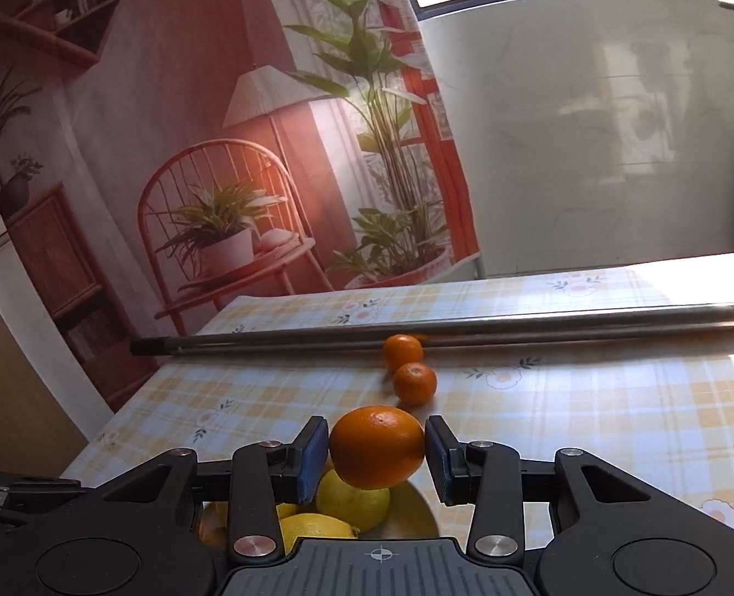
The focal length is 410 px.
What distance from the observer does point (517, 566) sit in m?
0.049

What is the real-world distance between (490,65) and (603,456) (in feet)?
4.215

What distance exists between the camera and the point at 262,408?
0.419 metres

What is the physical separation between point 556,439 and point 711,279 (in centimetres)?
29.7

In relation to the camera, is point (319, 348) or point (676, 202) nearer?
point (319, 348)

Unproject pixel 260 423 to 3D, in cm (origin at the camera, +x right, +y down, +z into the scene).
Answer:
(-10.9, 12.6, 39.5)

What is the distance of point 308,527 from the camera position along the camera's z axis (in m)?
0.202

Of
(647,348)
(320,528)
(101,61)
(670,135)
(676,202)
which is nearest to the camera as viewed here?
(320,528)

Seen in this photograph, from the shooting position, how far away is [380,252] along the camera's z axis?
117.5 cm

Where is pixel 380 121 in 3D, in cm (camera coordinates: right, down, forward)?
(3.5, -48.7, 105.4)

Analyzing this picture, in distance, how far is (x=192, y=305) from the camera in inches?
40.21

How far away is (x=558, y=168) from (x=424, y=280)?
24.32 inches

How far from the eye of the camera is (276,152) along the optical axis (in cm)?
98.1

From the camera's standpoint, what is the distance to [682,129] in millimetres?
978

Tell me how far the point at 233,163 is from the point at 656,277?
922 millimetres

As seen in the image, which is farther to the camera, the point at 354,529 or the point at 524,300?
the point at 524,300

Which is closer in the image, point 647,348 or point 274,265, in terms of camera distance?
point 647,348

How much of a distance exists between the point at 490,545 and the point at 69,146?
1.116 meters

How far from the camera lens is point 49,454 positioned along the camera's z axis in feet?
3.071

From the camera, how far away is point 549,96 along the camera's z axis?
44.44 inches

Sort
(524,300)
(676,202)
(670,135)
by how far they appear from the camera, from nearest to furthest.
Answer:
(524,300) < (670,135) < (676,202)

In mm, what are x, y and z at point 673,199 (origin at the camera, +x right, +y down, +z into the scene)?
(1060, -368, 1107)

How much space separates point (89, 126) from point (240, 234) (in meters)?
0.504
